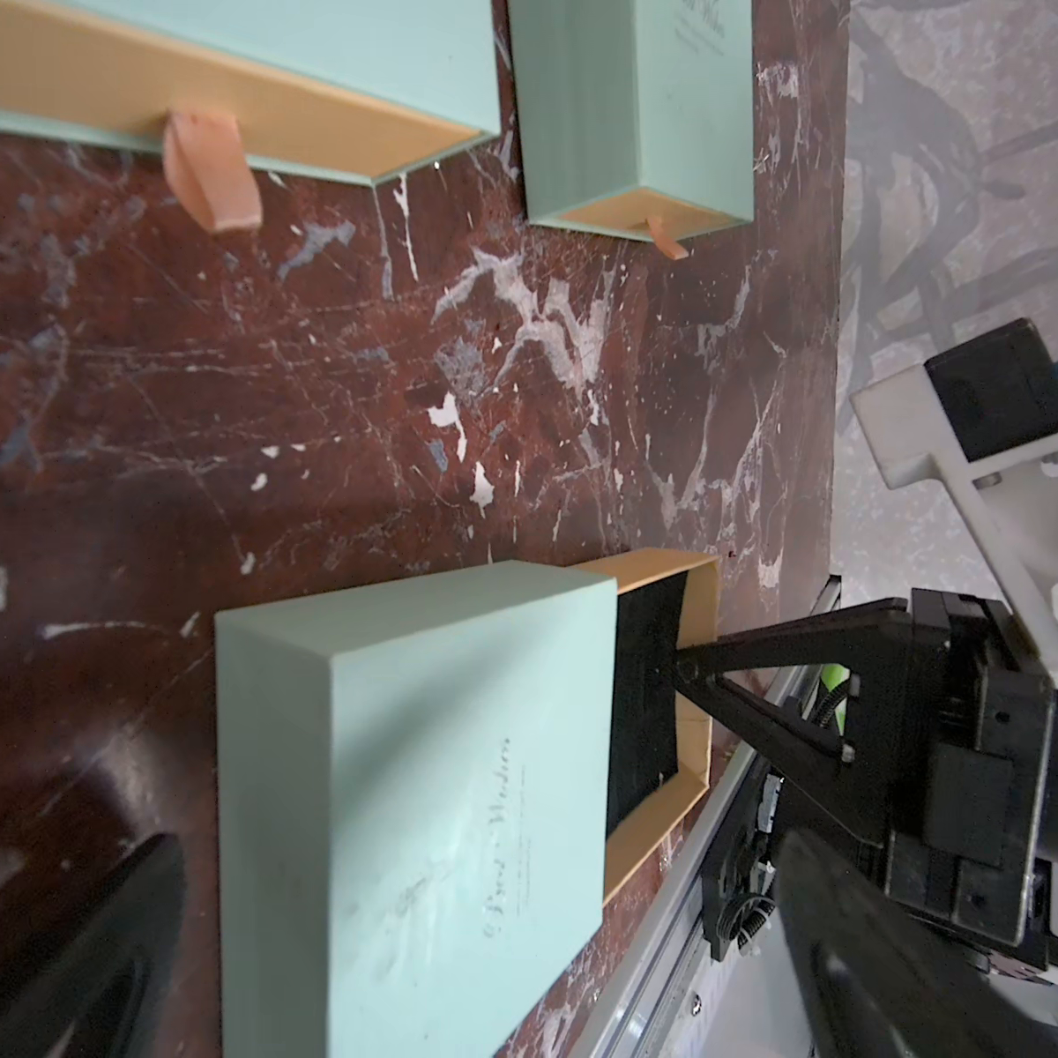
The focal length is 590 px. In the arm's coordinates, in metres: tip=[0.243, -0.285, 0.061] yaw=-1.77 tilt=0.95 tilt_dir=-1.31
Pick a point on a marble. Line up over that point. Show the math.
Marble: at (16, 424)
Going straight down, the gripper lands at: (424, 833)
Gap right in the picture ≈ -0.044 m
Gap up in the picture ≈ 0.066 m
Picture right, in the arm's axes = (cos(yaw), sin(yaw)) = (cos(-1.77), sin(-1.77)) = (-0.198, -0.980)
Picture up, in the arm's axes = (-sin(yaw), cos(yaw)) = (0.980, -0.198)
Move = gap right × picture right + gap up × picture up = -0.044 × (-0.198, -0.980) + 0.066 × (0.980, -0.198) = (0.073, 0.030) m
New position = tip + move = (0.243, -0.285) + (0.073, 0.030) = (0.316, -0.255) m
Distance to move = √(0.073² + 0.030²) = 0.079 m
Lined up already (within 0.02 m)? 0.079 ≥ 0.02, so no
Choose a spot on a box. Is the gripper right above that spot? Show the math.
Box: at (633, 75)
Going straight down, the gripper lands at: (424, 833)
Gap right in the picture ≈ 0.072 m
Gap up in the picture ≈ 0.147 m
Picture right, in the arm's axes = (cos(yaw), sin(yaw)) = (cos(-1.77), sin(-1.77)) = (-0.198, -0.980)
Picture up, in the arm's axes = (-sin(yaw), cos(yaw)) = (0.980, -0.198)
Move = gap right × picture right + gap up × picture up = 0.072 × (-0.198, -0.980) + 0.147 × (0.980, -0.198) = (0.130, -0.100) m
New position = tip + move = (0.243, -0.285) + (0.130, -0.100) = (0.373, -0.385) m
Distance to move = √(0.130² + (-0.100)²) = 0.164 m
Lined up (within 0.02 m)? 0.164 ≥ 0.02, so no
